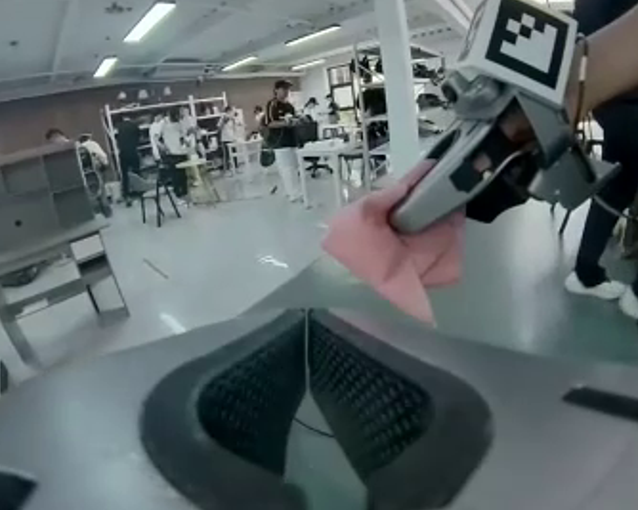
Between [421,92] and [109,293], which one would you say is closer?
[109,293]

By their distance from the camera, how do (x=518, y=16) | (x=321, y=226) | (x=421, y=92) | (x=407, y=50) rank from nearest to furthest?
(x=518, y=16) → (x=407, y=50) → (x=321, y=226) → (x=421, y=92)

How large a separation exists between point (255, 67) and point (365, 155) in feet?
9.989

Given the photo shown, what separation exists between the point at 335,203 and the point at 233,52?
3472mm

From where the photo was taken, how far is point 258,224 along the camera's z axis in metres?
3.405

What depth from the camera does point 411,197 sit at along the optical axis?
20.8cm

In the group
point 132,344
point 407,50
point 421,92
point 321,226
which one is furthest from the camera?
point 421,92

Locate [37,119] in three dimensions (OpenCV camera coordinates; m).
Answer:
(-4.789, -1.906, 3.203)

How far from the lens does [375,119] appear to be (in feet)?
10.154

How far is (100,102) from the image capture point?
380.2 centimetres

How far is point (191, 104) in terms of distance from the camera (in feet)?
13.656

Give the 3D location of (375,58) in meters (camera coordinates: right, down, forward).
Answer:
(0.793, -2.511, 3.126)

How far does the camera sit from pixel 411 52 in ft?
9.325

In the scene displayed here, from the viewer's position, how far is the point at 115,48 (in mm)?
3138

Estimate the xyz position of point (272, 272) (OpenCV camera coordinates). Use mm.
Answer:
(-392, 152, 2471)

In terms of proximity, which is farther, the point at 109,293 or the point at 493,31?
the point at 109,293

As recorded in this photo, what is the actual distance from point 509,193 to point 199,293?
2350 millimetres

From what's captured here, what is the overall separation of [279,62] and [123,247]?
13.528 ft

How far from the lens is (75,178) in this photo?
162.8cm

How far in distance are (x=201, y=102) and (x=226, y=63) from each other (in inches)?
33.75

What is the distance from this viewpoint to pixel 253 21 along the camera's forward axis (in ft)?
11.226

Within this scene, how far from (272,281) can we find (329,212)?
1.488 meters
